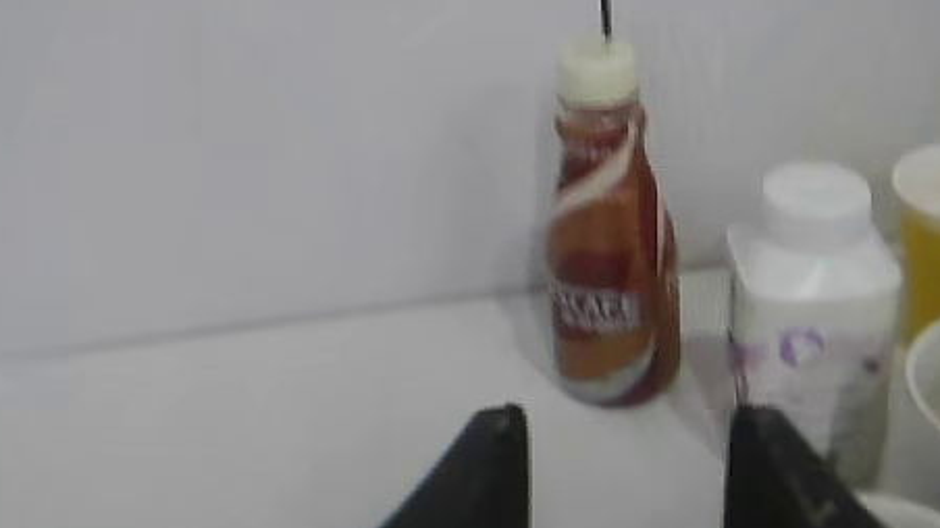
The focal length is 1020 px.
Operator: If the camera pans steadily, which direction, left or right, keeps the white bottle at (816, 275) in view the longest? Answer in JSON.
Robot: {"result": "right"}
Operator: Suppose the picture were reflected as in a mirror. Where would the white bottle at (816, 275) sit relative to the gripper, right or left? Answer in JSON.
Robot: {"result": "left"}
